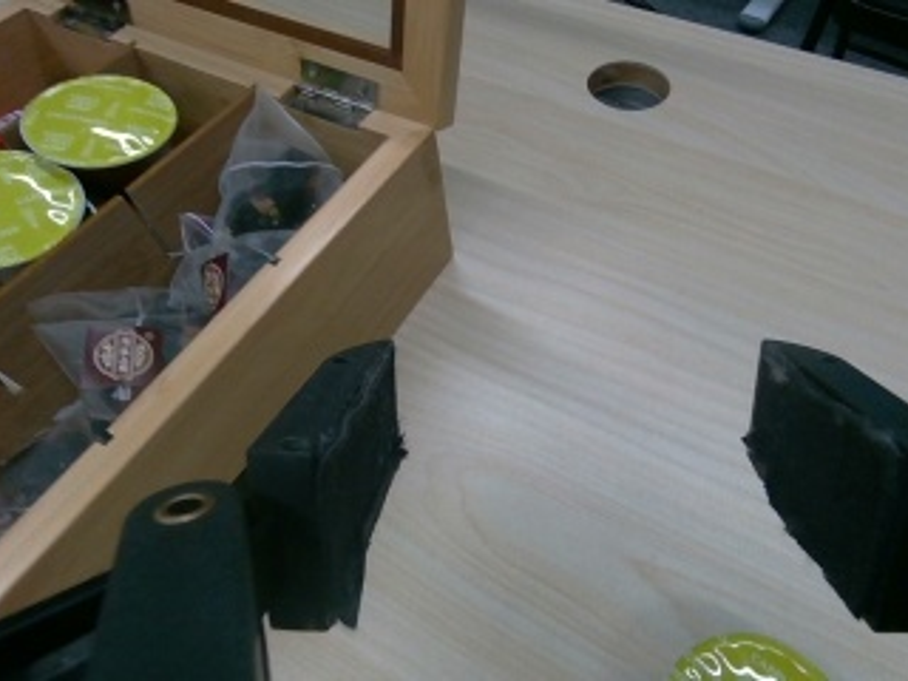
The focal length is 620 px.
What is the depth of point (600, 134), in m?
0.347
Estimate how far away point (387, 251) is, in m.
0.239
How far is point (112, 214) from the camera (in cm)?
21.4
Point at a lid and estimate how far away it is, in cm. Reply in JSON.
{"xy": [1, 200], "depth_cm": 22.1}
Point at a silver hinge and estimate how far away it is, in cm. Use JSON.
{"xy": [336, 97], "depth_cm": 24.6}
